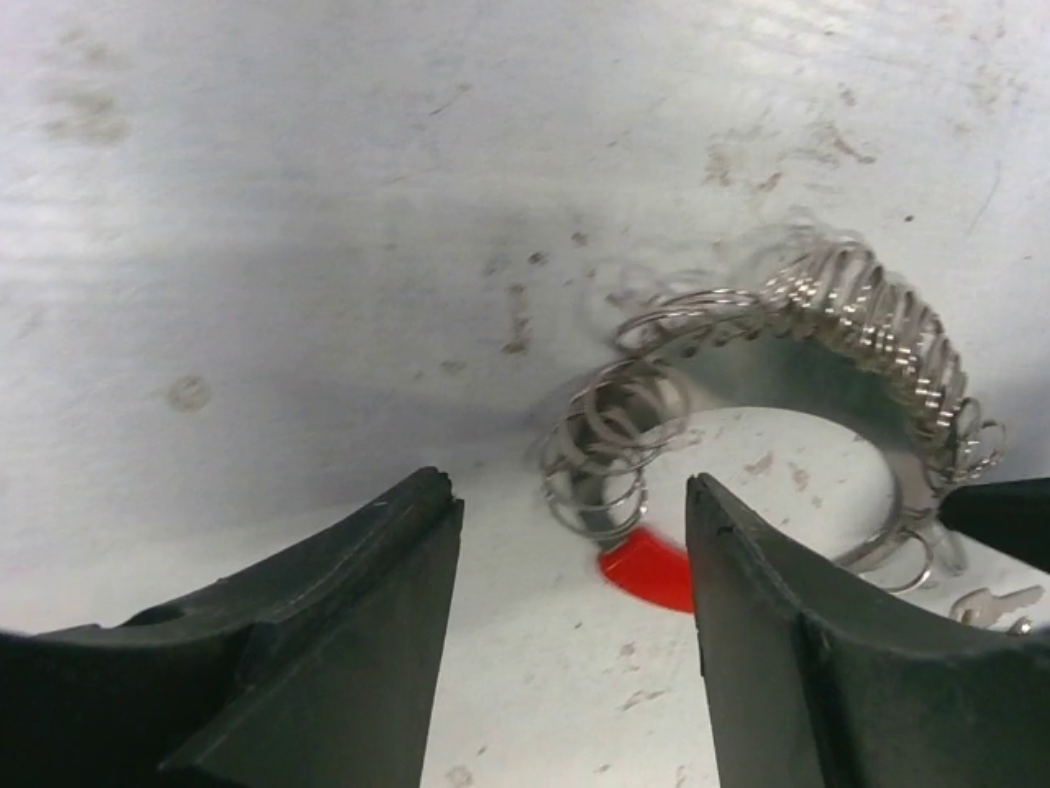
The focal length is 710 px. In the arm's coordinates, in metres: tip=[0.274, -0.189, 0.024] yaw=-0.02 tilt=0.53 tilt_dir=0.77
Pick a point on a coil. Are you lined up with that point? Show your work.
Coil: pixel (834, 302)
Spot straight below the gripper: (544, 447)
Error right in the picture ≈ 0.071 m
Error up in the picture ≈ 0.026 m
Picture right, in the arm's axes = (cos(yaw), sin(yaw)) = (cos(-0.02), sin(-0.02)) = (1.000, -0.020)
Picture up, in the arm's axes = (-sin(yaw), cos(yaw)) = (0.020, 1.000)
Move = error right × picture right + error up × picture up = 0.071 × (1.000, -0.020) + 0.026 × (0.020, 1.000) = (0.072, 0.025) m
Target = tip + move = (0.274, -0.189) + (0.072, 0.025) = (0.346, -0.164) m
Distance to move = √(0.072² + 0.025²) = 0.076 m
Lined up (within 0.02 m)? 0.076 ≥ 0.02, so no
